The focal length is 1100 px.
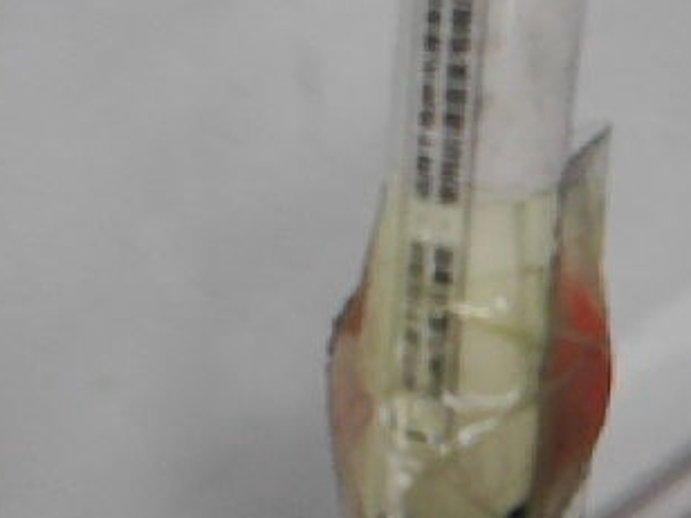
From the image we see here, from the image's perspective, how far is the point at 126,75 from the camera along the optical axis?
0.618 ft

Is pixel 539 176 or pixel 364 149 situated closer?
pixel 539 176

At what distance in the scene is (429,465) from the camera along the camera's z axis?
91 millimetres

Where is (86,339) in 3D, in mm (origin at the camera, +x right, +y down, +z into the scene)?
(-46, 15, 203)

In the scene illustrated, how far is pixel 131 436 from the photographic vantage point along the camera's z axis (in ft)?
0.70

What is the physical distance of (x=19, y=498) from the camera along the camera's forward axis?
0.21m

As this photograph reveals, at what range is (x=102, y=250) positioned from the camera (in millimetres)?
198

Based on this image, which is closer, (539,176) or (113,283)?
(539,176)

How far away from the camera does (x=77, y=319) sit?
0.20 meters

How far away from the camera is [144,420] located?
0.698 feet

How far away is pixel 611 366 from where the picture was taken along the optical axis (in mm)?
103

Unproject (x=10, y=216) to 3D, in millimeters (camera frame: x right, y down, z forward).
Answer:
(-56, -7, 192)

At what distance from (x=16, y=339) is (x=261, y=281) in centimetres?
4.4

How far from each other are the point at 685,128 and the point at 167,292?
108 mm

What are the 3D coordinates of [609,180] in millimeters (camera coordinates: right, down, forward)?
(54, -16, 222)

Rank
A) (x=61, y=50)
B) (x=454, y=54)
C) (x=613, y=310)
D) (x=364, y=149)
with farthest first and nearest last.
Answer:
(x=613, y=310), (x=364, y=149), (x=61, y=50), (x=454, y=54)

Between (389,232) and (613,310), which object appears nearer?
(389,232)

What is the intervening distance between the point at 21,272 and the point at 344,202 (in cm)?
5.8

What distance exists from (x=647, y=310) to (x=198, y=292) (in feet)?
0.32

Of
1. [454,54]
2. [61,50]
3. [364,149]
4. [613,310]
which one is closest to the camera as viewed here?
[454,54]

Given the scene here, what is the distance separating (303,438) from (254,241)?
0.04 m

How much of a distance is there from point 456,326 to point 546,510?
0.85 inches

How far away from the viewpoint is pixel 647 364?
244 mm
